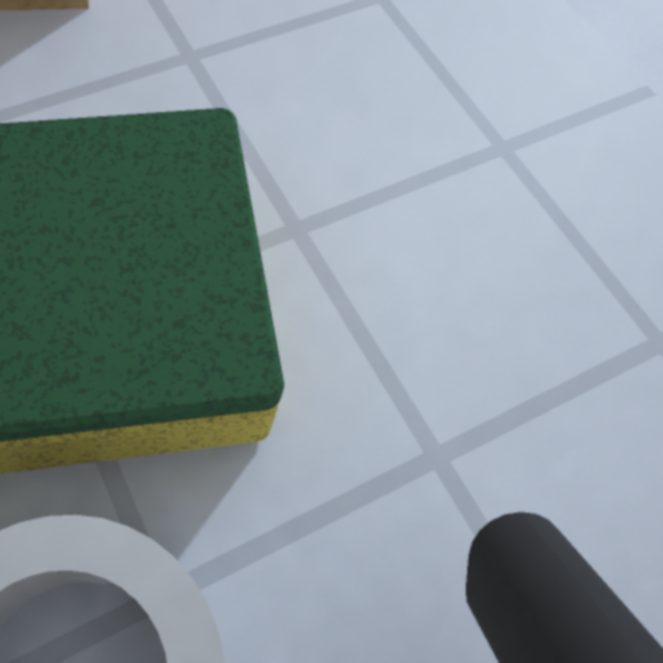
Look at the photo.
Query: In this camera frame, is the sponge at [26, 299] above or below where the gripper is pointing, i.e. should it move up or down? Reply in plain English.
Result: Up in the wrist-cam view.
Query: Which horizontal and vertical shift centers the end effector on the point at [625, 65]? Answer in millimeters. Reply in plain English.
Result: Shift it 114 mm right and 81 mm up.
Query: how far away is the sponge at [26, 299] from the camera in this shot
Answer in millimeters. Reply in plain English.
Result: I'd estimate 111 mm.
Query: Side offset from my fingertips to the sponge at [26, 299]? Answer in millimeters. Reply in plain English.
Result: Roughly 24 mm left.
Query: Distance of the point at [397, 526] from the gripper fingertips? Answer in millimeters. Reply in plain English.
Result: I'd put it at 48 mm.
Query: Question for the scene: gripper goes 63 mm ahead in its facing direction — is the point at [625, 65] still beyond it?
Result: Yes.
